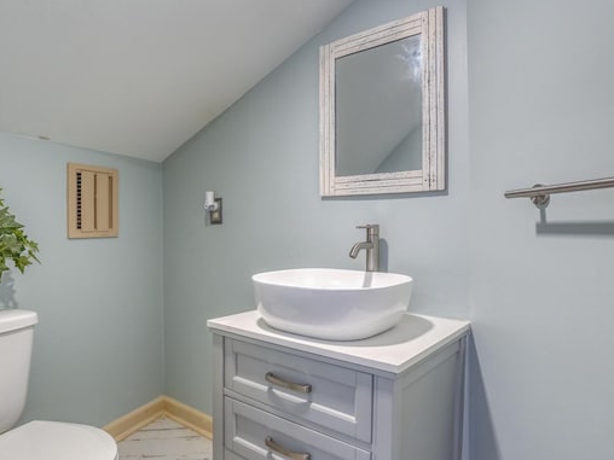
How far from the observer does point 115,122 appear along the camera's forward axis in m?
1.63

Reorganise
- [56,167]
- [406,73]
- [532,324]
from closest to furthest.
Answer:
[532,324] < [406,73] < [56,167]

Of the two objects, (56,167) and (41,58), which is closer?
(41,58)

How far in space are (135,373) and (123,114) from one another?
4.37 feet

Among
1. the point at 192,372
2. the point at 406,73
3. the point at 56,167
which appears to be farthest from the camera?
the point at 192,372

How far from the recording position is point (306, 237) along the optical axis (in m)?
1.57

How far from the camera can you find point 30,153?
1505mm

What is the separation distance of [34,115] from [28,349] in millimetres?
889

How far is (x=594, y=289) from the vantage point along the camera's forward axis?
0.93 meters

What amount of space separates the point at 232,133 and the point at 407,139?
0.87m

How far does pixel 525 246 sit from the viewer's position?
1.07 metres

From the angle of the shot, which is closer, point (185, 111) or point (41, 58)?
point (41, 58)

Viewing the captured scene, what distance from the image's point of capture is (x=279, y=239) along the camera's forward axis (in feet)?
5.40

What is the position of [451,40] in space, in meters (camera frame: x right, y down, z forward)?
(0.46, -0.61, 1.24)

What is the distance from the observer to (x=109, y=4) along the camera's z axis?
3.76 feet

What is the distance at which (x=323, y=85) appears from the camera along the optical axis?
4.90 feet

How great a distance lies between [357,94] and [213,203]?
84 cm

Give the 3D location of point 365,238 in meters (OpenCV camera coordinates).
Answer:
(0.21, 0.03, 1.41)

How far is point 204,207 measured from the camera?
1861mm

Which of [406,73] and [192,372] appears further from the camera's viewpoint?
[192,372]

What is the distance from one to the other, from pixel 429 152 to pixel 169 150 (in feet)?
4.50

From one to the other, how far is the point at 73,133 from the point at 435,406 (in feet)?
5.68

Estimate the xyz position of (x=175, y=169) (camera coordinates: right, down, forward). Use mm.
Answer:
(-726, -332, 2027)
